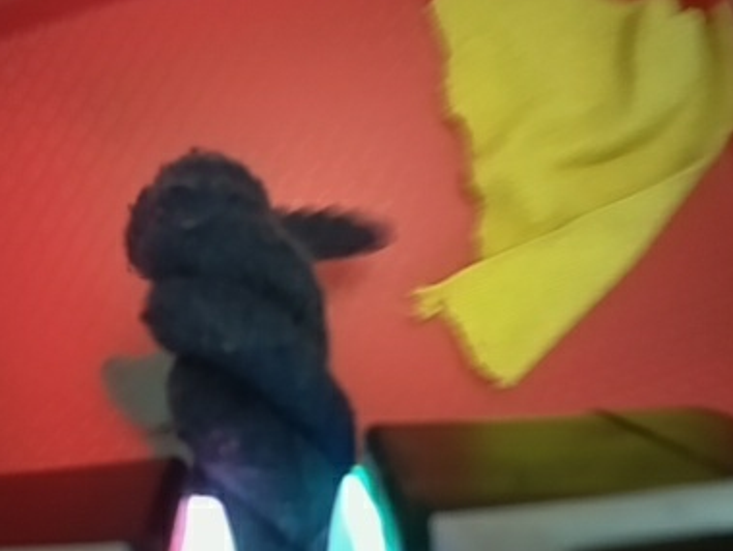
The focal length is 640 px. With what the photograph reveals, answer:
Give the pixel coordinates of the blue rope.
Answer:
(242, 374)

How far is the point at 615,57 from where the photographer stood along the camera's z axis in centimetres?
27.6

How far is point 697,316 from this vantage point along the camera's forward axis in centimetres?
27.5

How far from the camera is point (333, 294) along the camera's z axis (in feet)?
0.841

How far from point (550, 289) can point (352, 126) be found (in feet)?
0.333

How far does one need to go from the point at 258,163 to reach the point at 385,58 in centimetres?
6.9

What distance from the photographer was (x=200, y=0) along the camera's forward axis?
0.260 metres

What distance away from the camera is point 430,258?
0.263 m

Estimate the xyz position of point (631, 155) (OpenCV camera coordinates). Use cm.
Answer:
(10.9, -4.9, 27.4)

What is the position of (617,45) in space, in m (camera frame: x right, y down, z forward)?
(0.106, -0.096, 0.276)

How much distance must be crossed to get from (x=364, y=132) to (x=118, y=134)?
0.100m

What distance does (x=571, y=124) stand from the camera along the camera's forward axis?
269 millimetres

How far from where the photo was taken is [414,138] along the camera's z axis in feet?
0.871

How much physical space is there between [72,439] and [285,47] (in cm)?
18.1

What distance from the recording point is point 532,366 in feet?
0.868
